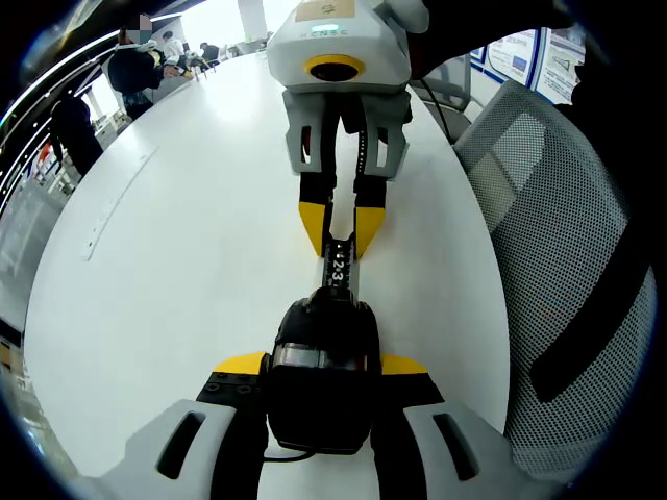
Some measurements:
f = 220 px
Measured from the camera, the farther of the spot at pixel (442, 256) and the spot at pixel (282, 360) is the spot at pixel (442, 256).
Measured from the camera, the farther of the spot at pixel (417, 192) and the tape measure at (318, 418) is the spot at pixel (417, 192).
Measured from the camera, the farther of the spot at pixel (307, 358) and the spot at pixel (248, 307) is the spot at pixel (248, 307).
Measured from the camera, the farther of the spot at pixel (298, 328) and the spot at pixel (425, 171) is the spot at pixel (425, 171).
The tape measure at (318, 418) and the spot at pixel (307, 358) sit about 2.7 centimetres from each other.
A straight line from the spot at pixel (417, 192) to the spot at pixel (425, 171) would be 4.5 centimetres long.
